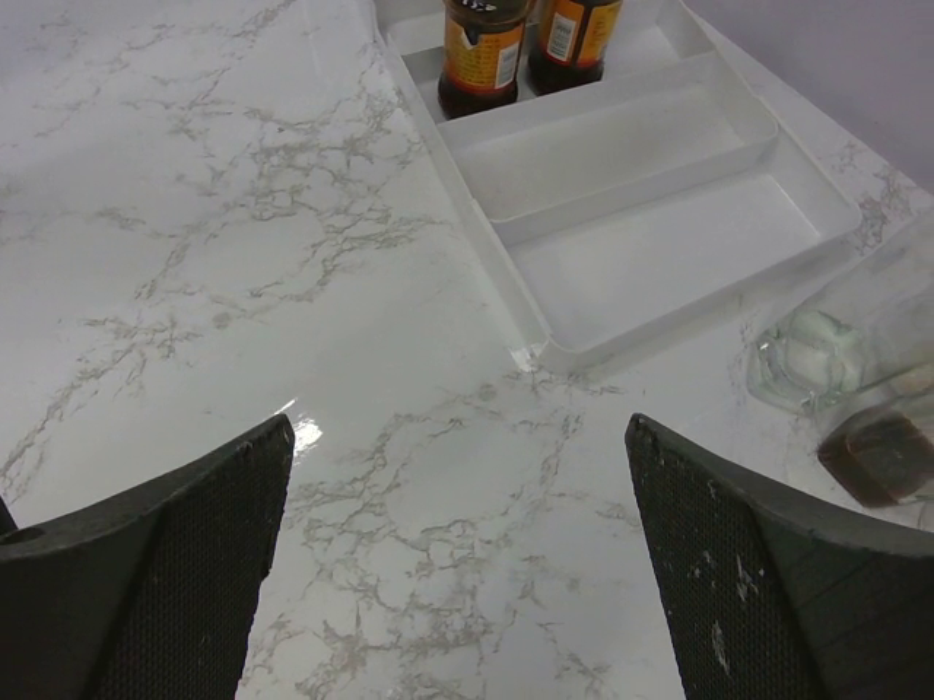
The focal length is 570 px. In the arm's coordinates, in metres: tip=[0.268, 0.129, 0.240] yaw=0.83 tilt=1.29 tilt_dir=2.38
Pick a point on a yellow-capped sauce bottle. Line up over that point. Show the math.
Yellow-capped sauce bottle: at (575, 29)
Going straight down, the gripper lands at: (433, 534)
Gap right in the picture ~ 0.099 m
Gap up in the picture ~ 0.353 m
Picture right, in the arm's axes = (cos(yaw), sin(yaw)) = (cos(0.83), sin(0.83)) = (0.675, 0.738)
Picture up, in the arm's axes = (-sin(yaw), cos(yaw)) = (-0.738, 0.675)
Move = gap right * picture right + gap up * picture up = 0.099 * (0.675, 0.738) + 0.353 * (-0.738, 0.675) = (-0.194, 0.311) m
New position = tip + move = (0.268, 0.129) + (-0.194, 0.311) = (0.074, 0.440) m
Distance to move = sqrt((-0.194)**2 + 0.311**2) = 0.367 m
Lined up before moving (within 0.02 m)? 0.367 >= 0.02, so no
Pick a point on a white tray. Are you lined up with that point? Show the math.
White tray: at (620, 200)
Going straight down, the gripper lands at: (433, 534)
Gap right in the picture ~ 0.141 m
Gap up in the picture ~ 0.246 m
Picture right, in the arm's axes = (cos(yaw), sin(yaw)) = (cos(0.83), sin(0.83)) = (0.675, 0.738)
Picture up, in the arm's axes = (-sin(yaw), cos(yaw)) = (-0.738, 0.675)
Move = gap right * picture right + gap up * picture up = 0.141 * (0.675, 0.738) + 0.246 * (-0.738, 0.675) = (-0.086, 0.270) m
New position = tip + move = (0.268, 0.129) + (-0.086, 0.270) = (0.182, 0.399) m
Distance to move = sqrt((-0.086)**2 + 0.270**2) = 0.283 m
Lined up (within 0.02 m)? 0.283 >= 0.02, so no
